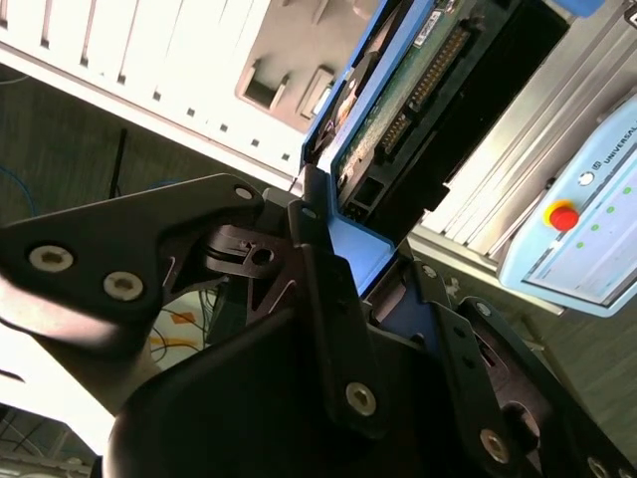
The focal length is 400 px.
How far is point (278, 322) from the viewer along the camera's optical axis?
0.267 ft

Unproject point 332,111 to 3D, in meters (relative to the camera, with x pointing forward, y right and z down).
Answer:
(0.216, 0.009, -0.069)

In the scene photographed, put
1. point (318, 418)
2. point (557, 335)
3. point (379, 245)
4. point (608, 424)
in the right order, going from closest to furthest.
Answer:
point (318, 418), point (379, 245), point (557, 335), point (608, 424)

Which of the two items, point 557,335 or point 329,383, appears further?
point 557,335

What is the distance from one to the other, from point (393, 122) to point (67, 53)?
44.4cm

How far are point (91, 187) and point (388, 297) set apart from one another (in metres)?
1.53

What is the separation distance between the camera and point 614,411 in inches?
83.25

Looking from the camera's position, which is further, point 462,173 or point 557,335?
point 557,335

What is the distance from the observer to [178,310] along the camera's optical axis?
1.49 metres

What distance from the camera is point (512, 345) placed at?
109 millimetres

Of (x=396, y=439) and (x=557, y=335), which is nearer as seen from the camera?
(x=396, y=439)

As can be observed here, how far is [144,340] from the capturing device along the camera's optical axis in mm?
70

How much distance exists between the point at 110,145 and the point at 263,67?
1.11 meters

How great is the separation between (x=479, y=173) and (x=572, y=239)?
150 mm

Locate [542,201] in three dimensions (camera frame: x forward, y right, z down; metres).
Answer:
(0.470, 0.271, -0.042)

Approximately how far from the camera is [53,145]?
51.87 inches

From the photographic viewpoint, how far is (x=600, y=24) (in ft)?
1.33

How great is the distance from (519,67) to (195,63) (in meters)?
0.39

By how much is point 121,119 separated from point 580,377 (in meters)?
2.36

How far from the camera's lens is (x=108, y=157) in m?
1.34

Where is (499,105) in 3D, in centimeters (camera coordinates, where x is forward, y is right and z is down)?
(11.0, 5.1, -3.7)

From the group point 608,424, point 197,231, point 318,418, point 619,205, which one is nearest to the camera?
point 318,418

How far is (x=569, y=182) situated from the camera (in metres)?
0.45
